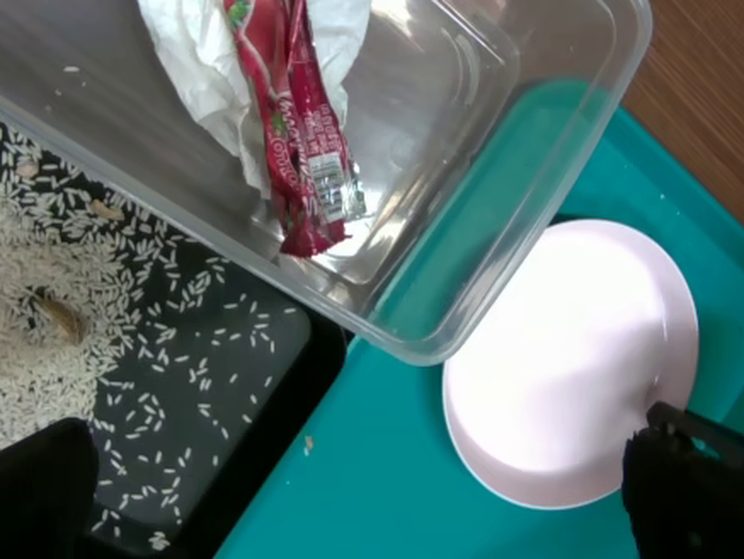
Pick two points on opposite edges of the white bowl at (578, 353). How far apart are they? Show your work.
Physical size ≈ 19.2 cm
Edges: (489, 488), (663, 253)
Size in the image = √((663 − 489)² + (488 − 253)²) = 292 px
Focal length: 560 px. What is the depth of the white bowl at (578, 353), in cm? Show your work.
Distance = focal length × physical size / size in the image = 560 × 19.2 / 292 = 36.8 cm
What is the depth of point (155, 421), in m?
0.296
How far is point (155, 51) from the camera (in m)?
0.271
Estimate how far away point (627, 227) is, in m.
0.355
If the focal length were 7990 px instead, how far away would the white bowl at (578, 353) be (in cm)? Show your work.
Distance = focal length × physical size / size in the image = 7990 × 19.2 / 292 = 525.4 cm
